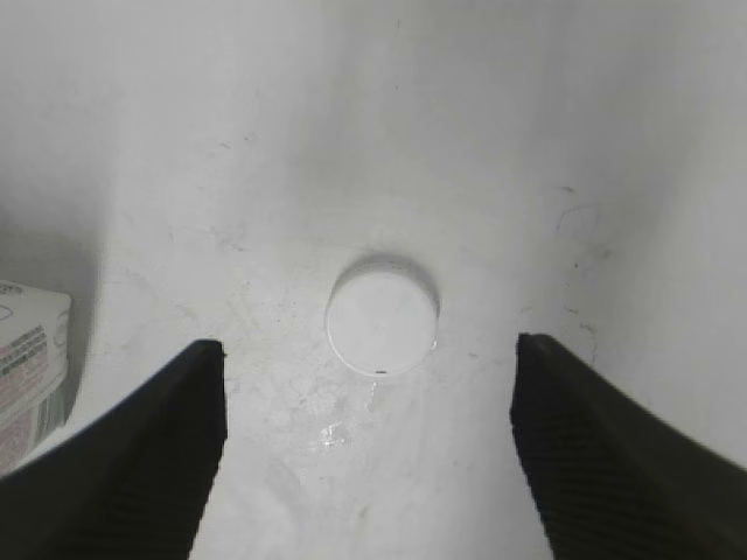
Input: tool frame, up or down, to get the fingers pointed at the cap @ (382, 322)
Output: down
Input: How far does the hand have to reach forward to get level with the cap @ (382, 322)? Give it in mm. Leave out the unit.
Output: 75
